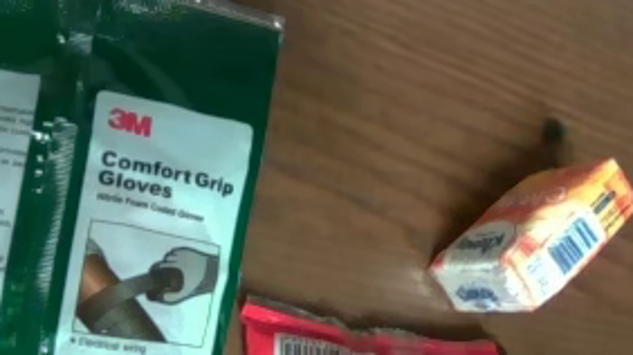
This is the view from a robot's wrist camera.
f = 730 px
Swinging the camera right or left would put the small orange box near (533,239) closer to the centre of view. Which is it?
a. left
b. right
b. right
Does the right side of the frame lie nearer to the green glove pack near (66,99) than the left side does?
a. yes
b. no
b. no
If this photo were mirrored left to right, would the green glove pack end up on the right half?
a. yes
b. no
a. yes
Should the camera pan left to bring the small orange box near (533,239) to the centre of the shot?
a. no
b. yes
a. no
